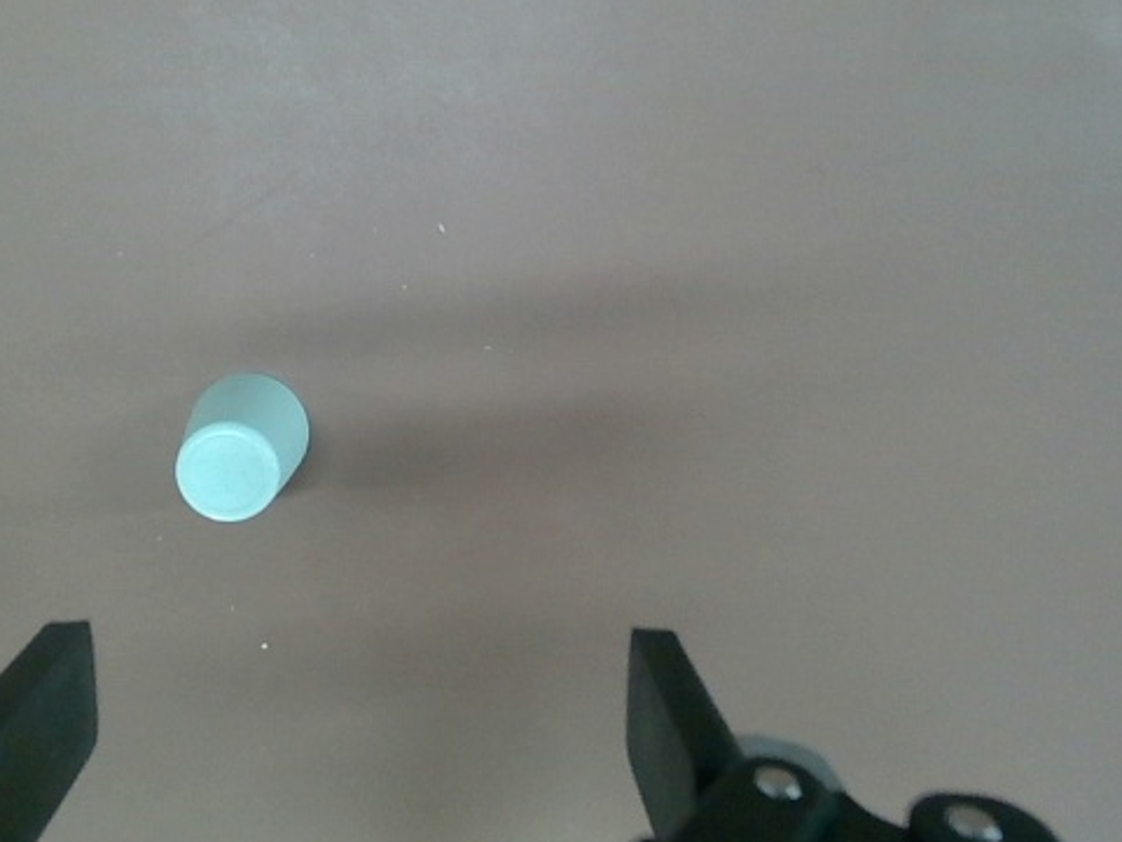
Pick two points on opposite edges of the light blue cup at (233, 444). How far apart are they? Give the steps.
Actual size: about 6.5 cm
Edge pixels: (189, 422), (294, 474)
Apparent size = sqrt((294 - 189)^2 + (474 - 422)^2) = 117 px
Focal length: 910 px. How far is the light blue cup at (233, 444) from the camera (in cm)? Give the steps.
Depth = focal length * actual size / apparent size = 910 * 6.5 / 117 = 50.6 cm
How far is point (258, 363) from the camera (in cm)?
56.6
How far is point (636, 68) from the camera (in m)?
0.539
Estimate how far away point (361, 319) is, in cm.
56.2
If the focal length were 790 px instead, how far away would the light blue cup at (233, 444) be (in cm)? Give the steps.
Depth = focal length * actual size / apparent size = 790 * 6.5 / 117 = 43.9 cm
